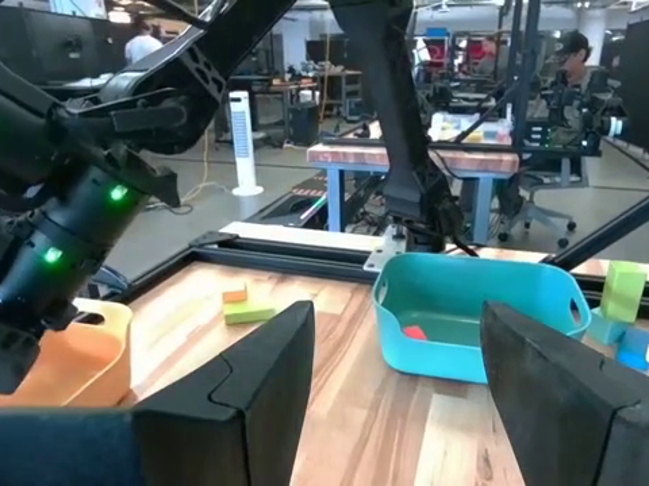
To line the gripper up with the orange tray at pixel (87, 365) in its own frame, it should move 28.8 centimeters to the left and 20.6 centimeters down.
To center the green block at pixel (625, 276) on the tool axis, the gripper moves 27.0 centimeters to the right and 13.4 centimeters down.
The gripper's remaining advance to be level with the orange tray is 27.2 centimeters.
